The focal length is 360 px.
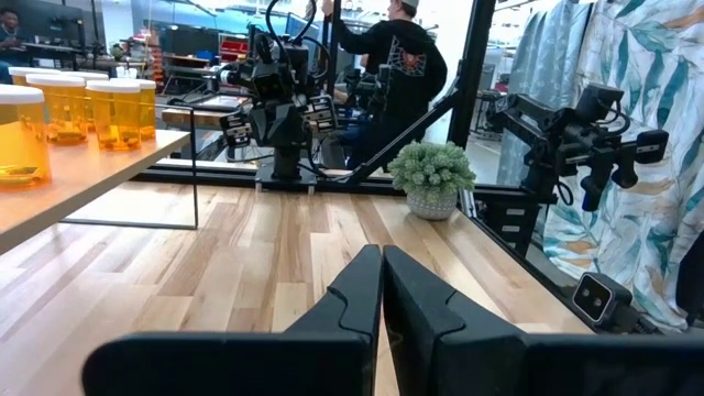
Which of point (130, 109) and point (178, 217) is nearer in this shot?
point (130, 109)

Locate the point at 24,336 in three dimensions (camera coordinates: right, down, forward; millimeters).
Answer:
(-297, 122, 318)

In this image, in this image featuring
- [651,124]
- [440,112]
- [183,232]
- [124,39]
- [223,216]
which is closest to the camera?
[183,232]

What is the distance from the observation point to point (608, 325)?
1.282 feet

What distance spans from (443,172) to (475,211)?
0.558 feet

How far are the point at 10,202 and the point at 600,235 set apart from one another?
2.500m

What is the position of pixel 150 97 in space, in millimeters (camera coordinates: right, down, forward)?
(-237, -120, 410)

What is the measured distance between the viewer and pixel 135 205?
600mm

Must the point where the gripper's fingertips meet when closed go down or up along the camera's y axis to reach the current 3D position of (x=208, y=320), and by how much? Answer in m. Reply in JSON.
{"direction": "down", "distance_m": 0.103}

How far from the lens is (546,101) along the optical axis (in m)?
2.628

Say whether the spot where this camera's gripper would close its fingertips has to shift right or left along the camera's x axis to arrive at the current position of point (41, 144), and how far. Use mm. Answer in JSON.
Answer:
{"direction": "left", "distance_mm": 238}

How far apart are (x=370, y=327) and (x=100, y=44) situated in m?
5.289

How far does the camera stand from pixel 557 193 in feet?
3.039

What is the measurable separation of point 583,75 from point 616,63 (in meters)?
0.236

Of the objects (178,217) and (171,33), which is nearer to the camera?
(178,217)

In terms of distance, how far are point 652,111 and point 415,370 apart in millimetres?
2391

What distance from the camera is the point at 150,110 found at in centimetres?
41.9

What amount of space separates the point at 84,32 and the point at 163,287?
5.023 meters

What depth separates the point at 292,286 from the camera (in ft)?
1.418

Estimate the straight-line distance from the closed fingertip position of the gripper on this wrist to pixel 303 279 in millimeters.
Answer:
355

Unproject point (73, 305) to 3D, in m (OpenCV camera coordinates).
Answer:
(-0.287, 0.107, 0.360)

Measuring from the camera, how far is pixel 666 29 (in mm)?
1810

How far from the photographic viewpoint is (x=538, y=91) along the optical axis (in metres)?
2.726

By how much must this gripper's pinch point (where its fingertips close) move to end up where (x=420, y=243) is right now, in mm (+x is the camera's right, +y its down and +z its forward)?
(97, 50, 467)

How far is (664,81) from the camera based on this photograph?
178.7 cm

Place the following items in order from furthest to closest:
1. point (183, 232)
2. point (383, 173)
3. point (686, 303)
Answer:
point (686, 303), point (383, 173), point (183, 232)
